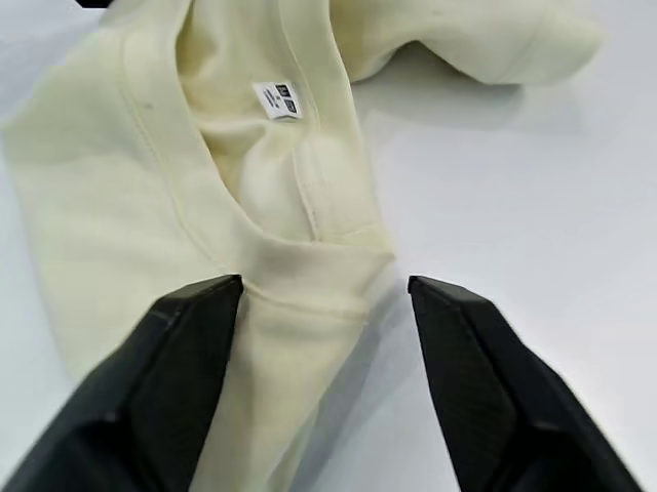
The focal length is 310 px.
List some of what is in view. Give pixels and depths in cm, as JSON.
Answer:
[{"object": "small white label", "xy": [275, 98], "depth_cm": 13.1}]

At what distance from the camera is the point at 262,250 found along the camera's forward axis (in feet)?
0.33

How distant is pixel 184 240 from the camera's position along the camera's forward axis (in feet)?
0.37

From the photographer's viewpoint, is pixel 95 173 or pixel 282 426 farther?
pixel 95 173

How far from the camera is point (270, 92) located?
0.434 feet

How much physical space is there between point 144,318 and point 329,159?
0.264 ft

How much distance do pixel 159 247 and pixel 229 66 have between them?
0.08 m

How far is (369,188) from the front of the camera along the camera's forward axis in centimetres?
11.3

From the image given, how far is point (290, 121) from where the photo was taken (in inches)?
5.07

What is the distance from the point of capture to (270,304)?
95mm

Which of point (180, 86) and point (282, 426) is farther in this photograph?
point (180, 86)

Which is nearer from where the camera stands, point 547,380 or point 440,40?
point 547,380

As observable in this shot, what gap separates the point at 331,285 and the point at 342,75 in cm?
8.8

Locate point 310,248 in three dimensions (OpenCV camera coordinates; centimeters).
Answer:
(-0.5, -0.4, 9.6)

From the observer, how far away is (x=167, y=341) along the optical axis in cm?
6.1

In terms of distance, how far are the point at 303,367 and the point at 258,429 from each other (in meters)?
0.02

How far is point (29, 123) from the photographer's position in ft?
0.45

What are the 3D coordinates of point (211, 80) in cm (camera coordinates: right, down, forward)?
(-5.0, -7.9, 13.5)
